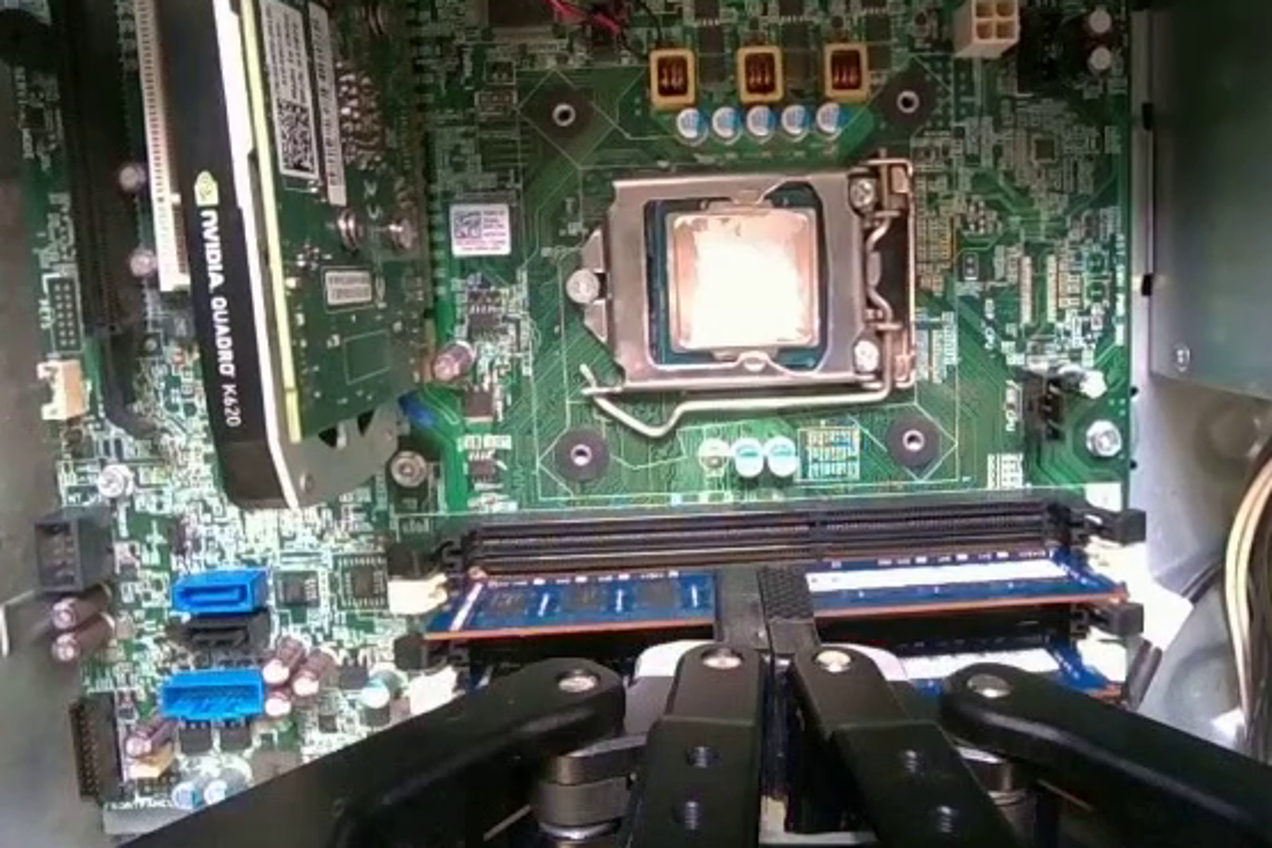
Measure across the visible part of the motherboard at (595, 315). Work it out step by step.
Physical span: about 24.4 cm
Edge pixels: (40, 315), (1126, 315)
Apparent span = 1126 - 40 = 1086 px
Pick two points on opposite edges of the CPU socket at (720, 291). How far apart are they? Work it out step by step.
Physical span: about 7.4 cm
Edge pixels: (577, 303), (913, 277)
Apparent span = sqrt((913 - 577)^2 + (303 - 277)^2) = 337 px
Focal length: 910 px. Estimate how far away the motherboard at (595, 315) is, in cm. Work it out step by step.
Distance from the camera = focal length * physical span / apparent span = 910 * 24.4 / 1086 = 20.4 cm
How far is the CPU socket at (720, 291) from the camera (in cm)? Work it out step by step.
Distance from the camera = focal length * physical span / apparent span = 910 * 7.4 / 337 = 20.0 cm
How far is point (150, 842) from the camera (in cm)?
7.9
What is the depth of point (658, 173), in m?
0.198
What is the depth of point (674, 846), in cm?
7.7
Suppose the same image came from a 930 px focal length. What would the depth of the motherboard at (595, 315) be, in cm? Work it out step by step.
Distance from the camera = focal length * physical span / apparent span = 930 * 24.4 / 1086 = 20.9 cm
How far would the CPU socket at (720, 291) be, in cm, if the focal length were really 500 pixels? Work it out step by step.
Distance from the camera = focal length * physical span / apparent span = 500 * 7.4 / 337 = 11.0 cm
